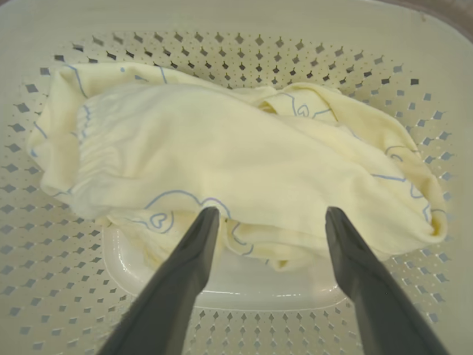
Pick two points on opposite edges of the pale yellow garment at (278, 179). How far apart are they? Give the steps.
Real size ≈ 26.2 cm
Edge pixels: (27, 150), (442, 198)
Size in pixels = √((442 − 27)² + (198 − 150)²) = 418 px
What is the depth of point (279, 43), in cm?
15.9
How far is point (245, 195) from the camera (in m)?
0.155
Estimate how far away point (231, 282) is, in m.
0.263
